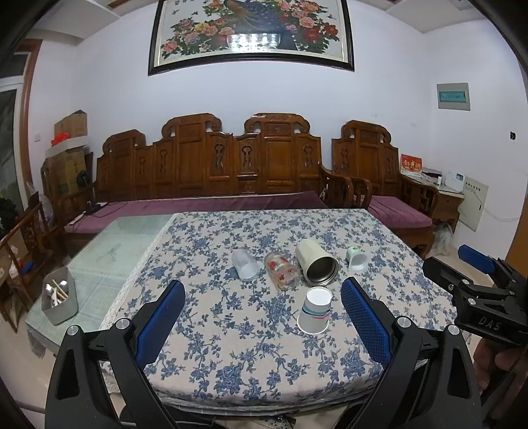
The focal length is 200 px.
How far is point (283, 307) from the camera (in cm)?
44.4
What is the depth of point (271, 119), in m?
1.466
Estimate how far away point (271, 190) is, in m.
1.593
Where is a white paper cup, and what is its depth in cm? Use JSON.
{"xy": [314, 314], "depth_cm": 35.2}
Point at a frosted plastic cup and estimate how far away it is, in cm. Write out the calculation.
Pixel: (244, 264)
Edge pixels: (235, 250), (253, 278)
Apparent size = sqrt((253 - 235)**2 + (278 - 250)**2) = 33 px
Real size ~ 9.5 cm
Distance = focal length * real size / apparent size = 200 * 9.5 / 33 = 57.6 cm
